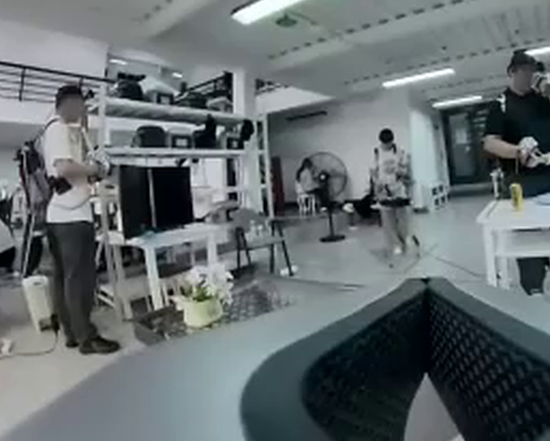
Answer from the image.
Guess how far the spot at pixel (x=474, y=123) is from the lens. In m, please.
5.01 m.
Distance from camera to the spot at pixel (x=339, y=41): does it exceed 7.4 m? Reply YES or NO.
NO.
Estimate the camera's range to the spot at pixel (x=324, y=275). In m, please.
3.70 m.
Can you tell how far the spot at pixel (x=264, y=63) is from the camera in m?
4.62 m.
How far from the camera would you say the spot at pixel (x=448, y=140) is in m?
5.42 m.
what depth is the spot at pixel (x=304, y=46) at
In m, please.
4.15 m.
